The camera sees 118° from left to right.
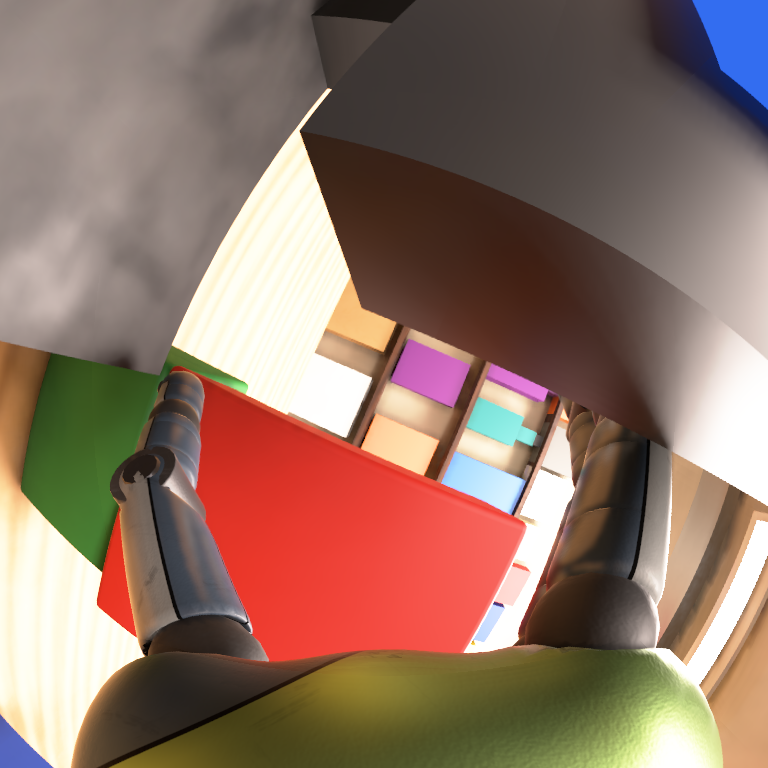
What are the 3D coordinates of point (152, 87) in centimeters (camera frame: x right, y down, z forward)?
(-6.8, -8.8, 6.9)

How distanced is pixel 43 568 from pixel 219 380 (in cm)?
28.4

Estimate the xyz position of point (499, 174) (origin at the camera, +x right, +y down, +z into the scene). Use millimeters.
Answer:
(7, -12, 18)

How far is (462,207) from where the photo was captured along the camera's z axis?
2.1 cm

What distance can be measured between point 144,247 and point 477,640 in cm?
252.5

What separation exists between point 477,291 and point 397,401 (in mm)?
2127

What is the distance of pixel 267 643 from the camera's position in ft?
0.54

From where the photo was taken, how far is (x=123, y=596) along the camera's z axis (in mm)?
166

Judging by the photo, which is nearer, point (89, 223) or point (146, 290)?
point (89, 223)

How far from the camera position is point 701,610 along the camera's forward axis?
1.25 metres

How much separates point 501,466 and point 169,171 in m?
2.21

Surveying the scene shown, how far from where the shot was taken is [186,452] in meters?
0.09

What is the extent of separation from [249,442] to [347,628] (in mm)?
112

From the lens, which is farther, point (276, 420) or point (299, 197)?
point (299, 197)

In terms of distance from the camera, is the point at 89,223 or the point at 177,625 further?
the point at 89,223

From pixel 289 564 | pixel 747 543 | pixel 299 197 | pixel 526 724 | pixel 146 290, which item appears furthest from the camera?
pixel 747 543

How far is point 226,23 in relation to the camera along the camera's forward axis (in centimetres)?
7.5

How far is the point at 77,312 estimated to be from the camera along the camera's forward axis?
0.09 m

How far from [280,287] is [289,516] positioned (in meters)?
0.46

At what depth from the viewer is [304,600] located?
0.17 metres

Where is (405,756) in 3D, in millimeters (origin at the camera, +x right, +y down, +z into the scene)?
(2, 30, 19)

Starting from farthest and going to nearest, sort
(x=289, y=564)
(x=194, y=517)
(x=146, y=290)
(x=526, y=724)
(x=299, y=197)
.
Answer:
(x=299, y=197), (x=289, y=564), (x=146, y=290), (x=194, y=517), (x=526, y=724)

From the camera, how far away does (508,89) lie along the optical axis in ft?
0.06
